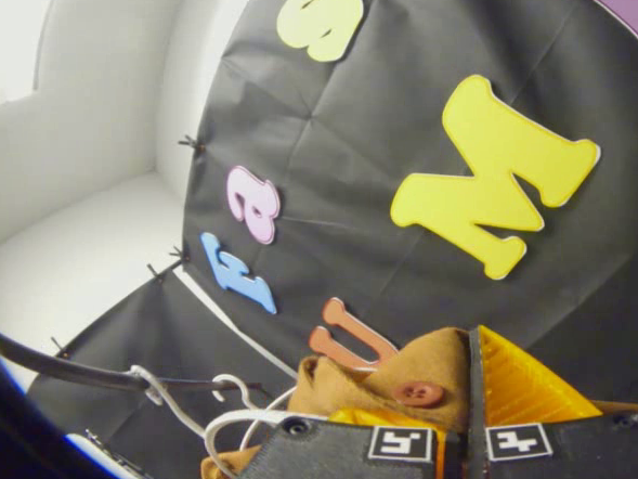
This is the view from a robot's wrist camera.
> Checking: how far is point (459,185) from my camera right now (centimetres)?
60.3 centimetres
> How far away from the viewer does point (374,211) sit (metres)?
0.769 metres
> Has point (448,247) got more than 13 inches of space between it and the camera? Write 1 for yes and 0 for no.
1
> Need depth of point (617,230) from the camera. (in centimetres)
43.3 centimetres
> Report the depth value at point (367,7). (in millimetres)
633 millimetres
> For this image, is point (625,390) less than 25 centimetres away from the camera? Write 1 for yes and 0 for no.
0
